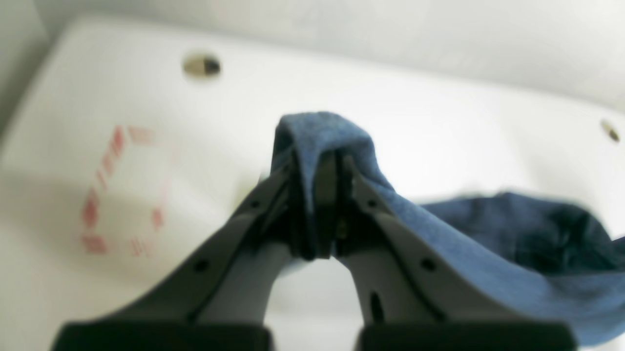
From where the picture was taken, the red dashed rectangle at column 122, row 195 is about 363 millimeters away.
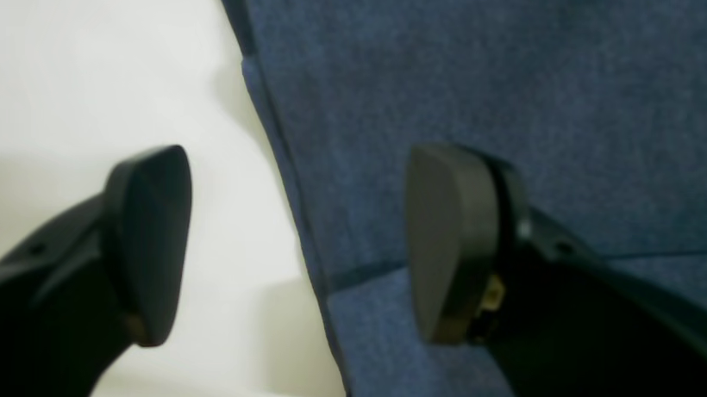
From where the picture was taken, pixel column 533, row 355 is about 82 millimeters away.
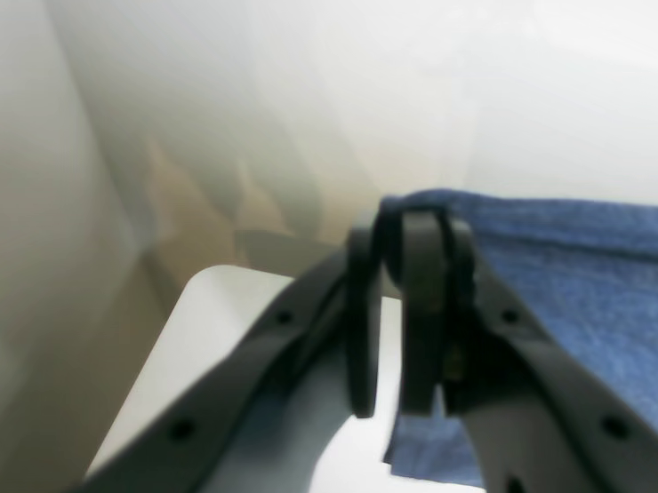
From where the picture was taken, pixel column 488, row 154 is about 589 millimeters away.
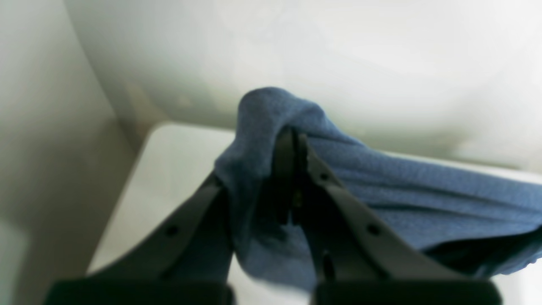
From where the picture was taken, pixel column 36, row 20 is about 435 millimeters away.
